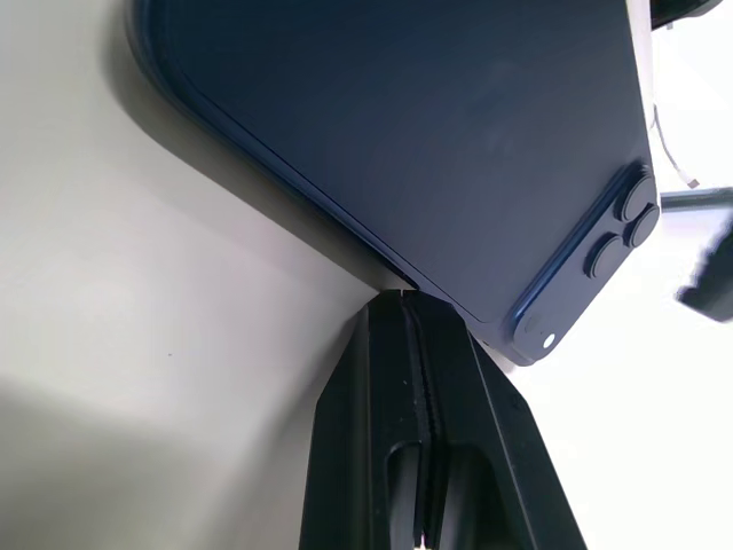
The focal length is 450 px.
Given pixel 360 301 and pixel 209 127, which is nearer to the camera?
pixel 209 127

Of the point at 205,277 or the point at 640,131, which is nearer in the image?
the point at 205,277

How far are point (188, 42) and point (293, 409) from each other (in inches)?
2.57

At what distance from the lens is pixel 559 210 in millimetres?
120

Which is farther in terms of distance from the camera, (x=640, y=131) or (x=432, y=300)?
(x=640, y=131)

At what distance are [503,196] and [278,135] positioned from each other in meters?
0.056

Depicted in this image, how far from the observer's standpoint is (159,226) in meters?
0.071

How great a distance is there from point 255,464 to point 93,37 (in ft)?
0.245

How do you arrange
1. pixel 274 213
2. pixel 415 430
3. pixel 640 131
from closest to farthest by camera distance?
1. pixel 415 430
2. pixel 274 213
3. pixel 640 131

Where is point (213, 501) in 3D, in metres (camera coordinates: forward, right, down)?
(0.081, -0.026, 0.041)

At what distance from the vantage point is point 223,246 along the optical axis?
7.7 centimetres

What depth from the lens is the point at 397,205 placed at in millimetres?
81

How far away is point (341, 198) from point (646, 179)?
0.375 ft

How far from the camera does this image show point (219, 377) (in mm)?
79

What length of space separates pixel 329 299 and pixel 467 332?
30 mm

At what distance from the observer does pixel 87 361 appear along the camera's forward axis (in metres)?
0.068

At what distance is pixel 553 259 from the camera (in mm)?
127

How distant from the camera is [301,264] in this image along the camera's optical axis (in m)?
0.086

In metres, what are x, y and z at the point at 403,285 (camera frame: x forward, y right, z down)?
(0.096, 0.009, 0.002)

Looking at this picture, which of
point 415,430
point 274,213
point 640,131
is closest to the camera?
point 415,430

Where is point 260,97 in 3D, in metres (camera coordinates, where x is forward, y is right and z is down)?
(0.062, -0.014, -0.024)

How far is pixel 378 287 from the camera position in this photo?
93 mm
